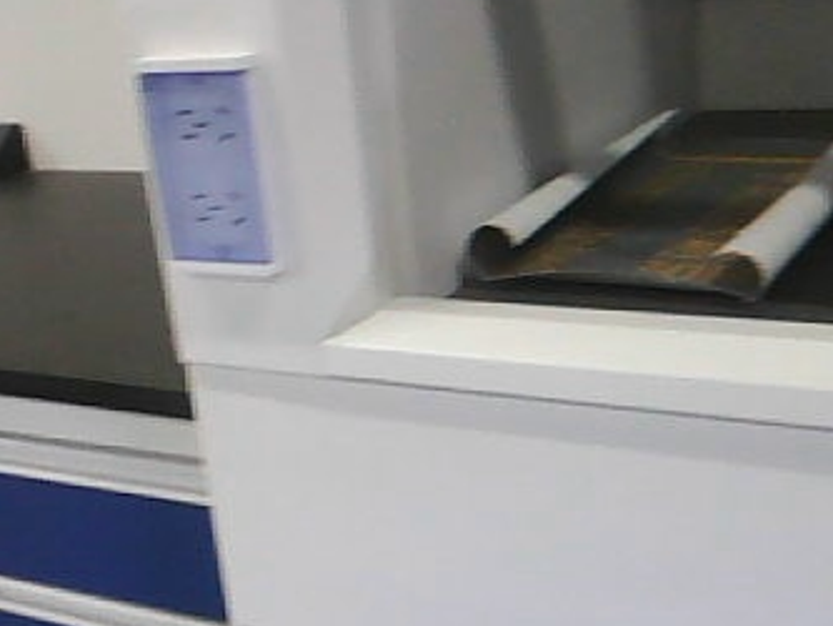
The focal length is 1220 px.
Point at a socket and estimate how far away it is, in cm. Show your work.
Pixel: (196, 108)
Edge pixels: (193, 67), (221, 265)
Apparent span = √((221 − 193)² + (265 − 67)²) = 200 px
True span ≈ 10.4 cm
Distance = focal length × true span ÷ apparent span = 1220 × 10.4 ÷ 200 = 63.4 cm
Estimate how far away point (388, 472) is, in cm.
68.8
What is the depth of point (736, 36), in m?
1.225
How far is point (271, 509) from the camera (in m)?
0.742
